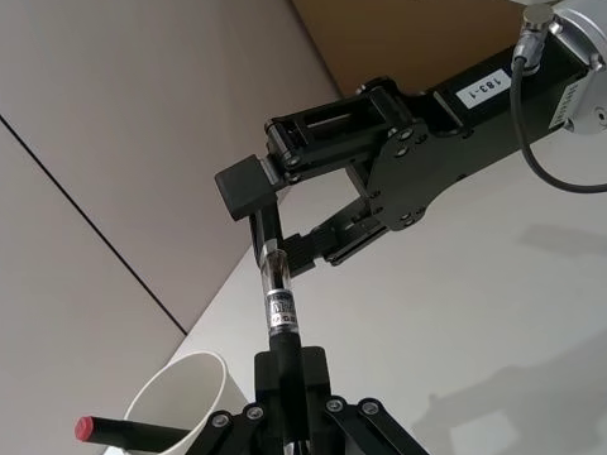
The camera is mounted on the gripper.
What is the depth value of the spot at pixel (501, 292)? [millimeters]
438 millimeters.
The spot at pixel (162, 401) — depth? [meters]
0.373 meters.
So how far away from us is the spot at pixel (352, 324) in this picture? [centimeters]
49.1 centimeters.
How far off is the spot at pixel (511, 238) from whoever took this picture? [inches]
19.1 inches.
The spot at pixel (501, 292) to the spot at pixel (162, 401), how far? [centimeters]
29.0 centimeters.
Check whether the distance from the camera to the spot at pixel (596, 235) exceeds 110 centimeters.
No.
